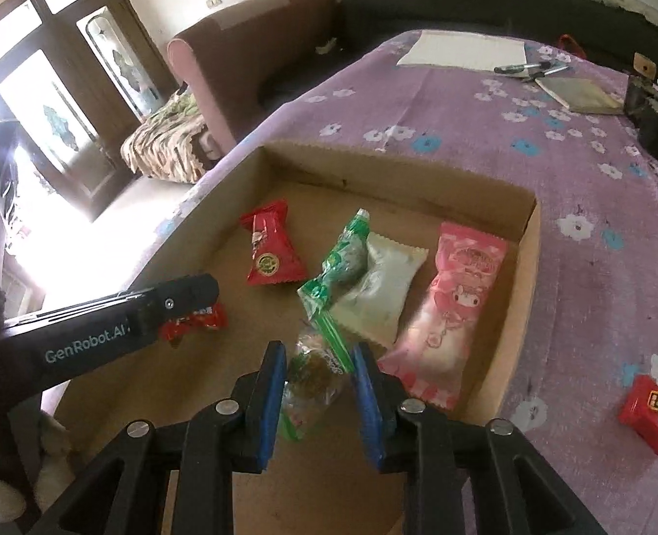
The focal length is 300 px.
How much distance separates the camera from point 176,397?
151 millimetres

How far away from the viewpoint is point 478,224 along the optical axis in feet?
0.520

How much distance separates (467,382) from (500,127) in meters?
0.224

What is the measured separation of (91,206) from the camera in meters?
2.120

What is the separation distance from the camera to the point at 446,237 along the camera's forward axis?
0.154 meters

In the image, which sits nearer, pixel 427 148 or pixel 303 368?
pixel 303 368

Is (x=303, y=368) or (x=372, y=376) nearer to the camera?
(x=372, y=376)

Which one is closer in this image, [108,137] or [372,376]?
[372,376]

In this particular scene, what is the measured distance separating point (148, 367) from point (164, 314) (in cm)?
9.6

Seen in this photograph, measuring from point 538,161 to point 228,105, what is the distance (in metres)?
1.199

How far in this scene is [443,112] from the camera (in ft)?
0.811

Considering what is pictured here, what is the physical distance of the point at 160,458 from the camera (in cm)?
5.6

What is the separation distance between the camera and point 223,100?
40.55 inches

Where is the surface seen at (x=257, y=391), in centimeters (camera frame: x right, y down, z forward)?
(-2.1, 3.7, 8.3)

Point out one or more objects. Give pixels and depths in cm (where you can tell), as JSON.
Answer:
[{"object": "clear green-striped candy", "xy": [312, 375]}, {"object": "cloth", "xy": [576, 180]}, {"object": "white packet", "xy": [380, 288], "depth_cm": 14.3}, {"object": "white sheet", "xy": [463, 51], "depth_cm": 33.2}, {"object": "cardboard box", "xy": [405, 165], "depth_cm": 16.4}, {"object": "pink packet", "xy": [449, 317], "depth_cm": 12.5}]

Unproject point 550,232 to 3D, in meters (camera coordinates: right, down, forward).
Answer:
(0.139, -0.022, 0.150)

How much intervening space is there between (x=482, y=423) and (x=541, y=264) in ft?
0.341

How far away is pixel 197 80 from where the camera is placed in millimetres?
938
